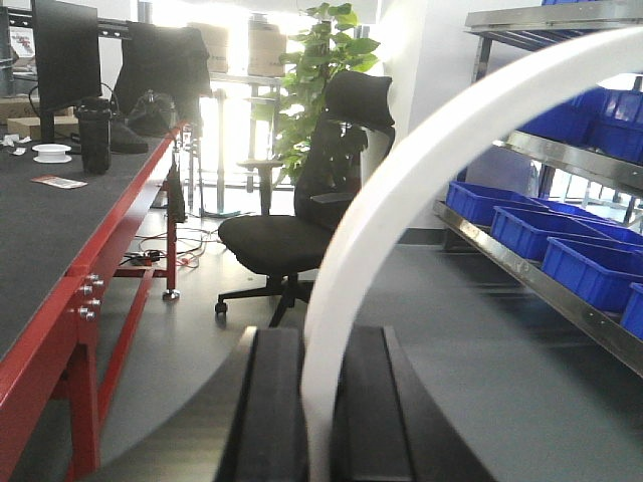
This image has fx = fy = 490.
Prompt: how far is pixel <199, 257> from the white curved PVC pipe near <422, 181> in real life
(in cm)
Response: 276.2 cm

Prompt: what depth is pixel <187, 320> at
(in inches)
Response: 85.0 in

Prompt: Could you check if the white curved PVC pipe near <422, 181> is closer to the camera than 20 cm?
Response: yep

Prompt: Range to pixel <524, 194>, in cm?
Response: 322.1 cm

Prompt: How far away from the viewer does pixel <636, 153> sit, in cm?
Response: 216.3 cm

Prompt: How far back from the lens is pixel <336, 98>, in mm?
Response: 2207 mm

